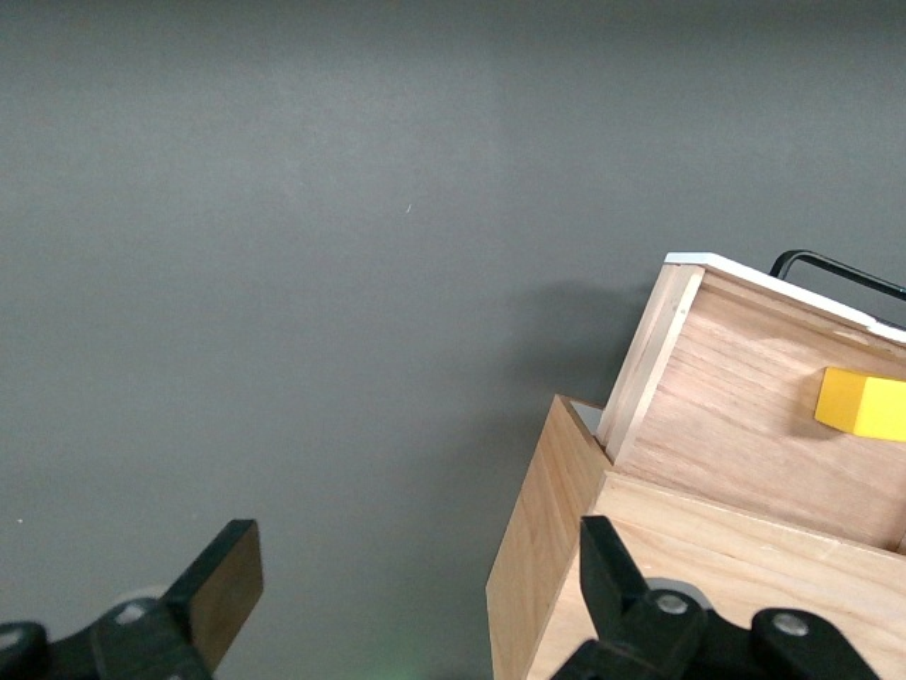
**Question:** how far ahead of the gripper tips is the drawer at (738, 395) along its axis
Give it in centimetres. No need to be exact.
**Answer:** 32

**Question:** how far ahead of the gripper tips is the block at (861, 405) along its axis
Give it in centimetres. No need to be exact.
**Answer:** 28

**Question:** how far ahead of the gripper tips is the box at (547, 554) along its axis
Give it in centimetres. No need to be exact.
**Answer:** 30

**Question:** From the hand camera, give the box at (547, 554)'s vertical offset from the gripper centerline. Give it in centimetres. No need to be exact.
**Answer:** 15 down

**Question:** State the lateral offset of the drawer at (738, 395) with respect to the gripper tips. Give it in centimetres. No need to be exact.
**Answer:** 26 right

**Question:** Is the block at (861, 405) left or right of the robot hand?
**Answer:** right

**Question:** sideways move needed to align with the box at (547, 554)? Give it in centimetres. No need to be exact.
**Answer:** 9 right

